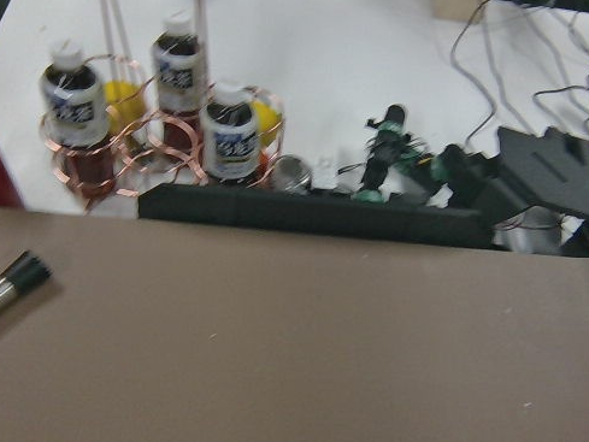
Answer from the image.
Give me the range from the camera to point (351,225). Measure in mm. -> 545
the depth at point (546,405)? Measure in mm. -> 490
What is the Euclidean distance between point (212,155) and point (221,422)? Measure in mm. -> 259
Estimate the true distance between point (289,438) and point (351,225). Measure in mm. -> 207
